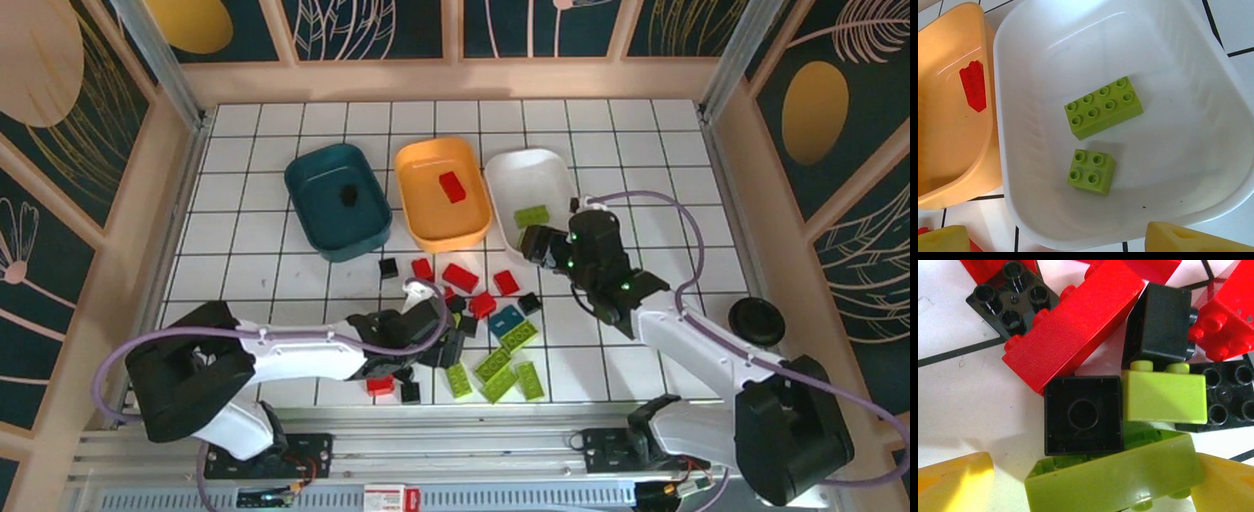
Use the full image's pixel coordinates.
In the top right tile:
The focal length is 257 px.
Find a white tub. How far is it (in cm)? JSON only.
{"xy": [1056, 50], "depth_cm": 29.9}
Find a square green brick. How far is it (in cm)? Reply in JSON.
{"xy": [1091, 172], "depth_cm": 20.7}
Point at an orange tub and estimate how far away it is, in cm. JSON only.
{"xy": [920, 134], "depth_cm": 34.2}
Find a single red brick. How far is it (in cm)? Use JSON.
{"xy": [973, 85], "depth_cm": 31.4}
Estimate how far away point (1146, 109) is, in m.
0.23
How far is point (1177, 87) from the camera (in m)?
0.22
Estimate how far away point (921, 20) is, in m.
0.50
